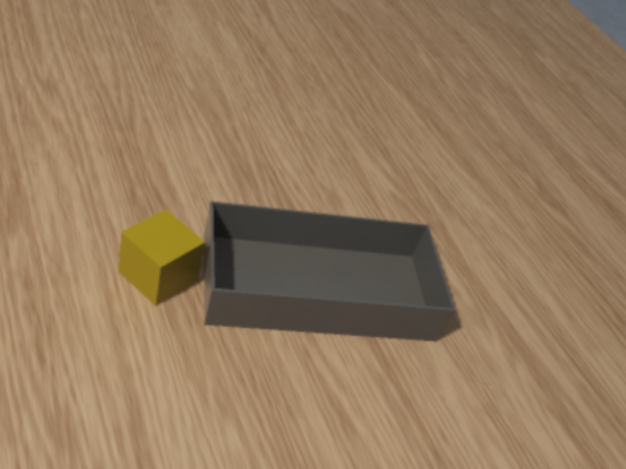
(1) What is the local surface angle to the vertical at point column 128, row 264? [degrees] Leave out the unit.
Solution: 0
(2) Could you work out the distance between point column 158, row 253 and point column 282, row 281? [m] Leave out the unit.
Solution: 0.100
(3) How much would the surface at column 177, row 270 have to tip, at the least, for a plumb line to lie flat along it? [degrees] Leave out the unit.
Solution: 0
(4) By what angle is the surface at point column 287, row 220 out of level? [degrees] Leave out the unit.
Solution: 90
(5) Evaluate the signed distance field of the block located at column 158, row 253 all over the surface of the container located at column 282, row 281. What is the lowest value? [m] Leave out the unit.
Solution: 0.004
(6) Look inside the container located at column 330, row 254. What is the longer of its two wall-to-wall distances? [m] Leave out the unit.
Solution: 0.163
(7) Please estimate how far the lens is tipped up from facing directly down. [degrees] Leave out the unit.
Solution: 48
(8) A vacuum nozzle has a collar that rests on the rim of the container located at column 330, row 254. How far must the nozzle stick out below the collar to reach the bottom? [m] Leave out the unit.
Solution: 0.033
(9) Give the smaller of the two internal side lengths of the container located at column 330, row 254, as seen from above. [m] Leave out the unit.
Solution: 0.081
